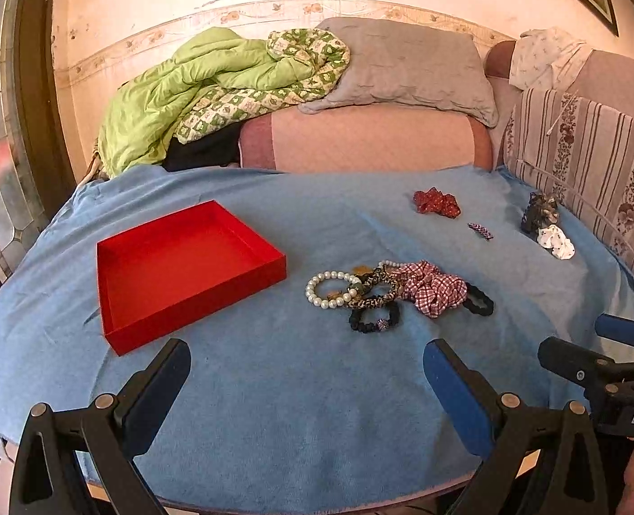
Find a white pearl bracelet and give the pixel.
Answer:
(328,289)

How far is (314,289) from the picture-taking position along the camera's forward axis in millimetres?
337

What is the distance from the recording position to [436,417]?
19.3cm

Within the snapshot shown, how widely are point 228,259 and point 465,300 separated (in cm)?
31.9

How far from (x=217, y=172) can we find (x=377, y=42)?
0.625 meters

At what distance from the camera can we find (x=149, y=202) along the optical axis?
0.542 metres

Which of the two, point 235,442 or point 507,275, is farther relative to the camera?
point 507,275

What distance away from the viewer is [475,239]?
0.430 meters

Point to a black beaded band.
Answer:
(375, 318)

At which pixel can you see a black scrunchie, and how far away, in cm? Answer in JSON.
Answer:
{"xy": [478, 300], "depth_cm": 30.5}

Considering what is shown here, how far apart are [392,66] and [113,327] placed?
35.27 inches

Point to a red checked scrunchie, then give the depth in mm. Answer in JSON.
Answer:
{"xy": [431, 287], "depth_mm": 287}

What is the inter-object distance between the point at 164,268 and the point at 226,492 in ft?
1.030

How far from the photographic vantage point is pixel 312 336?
0.276m

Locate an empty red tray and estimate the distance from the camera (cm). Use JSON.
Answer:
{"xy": [184, 271], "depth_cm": 35.8}

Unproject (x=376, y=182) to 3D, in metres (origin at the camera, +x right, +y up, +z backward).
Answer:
(0.144, 0.182, -0.643)

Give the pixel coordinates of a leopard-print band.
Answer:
(373, 289)

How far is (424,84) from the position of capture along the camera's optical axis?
67.0 cm

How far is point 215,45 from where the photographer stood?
62.1cm

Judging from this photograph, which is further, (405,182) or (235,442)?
(405,182)

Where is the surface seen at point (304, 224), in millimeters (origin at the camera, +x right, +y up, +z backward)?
(-21, 57, -474)

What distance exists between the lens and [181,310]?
0.269 metres

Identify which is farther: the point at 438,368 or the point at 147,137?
the point at 147,137
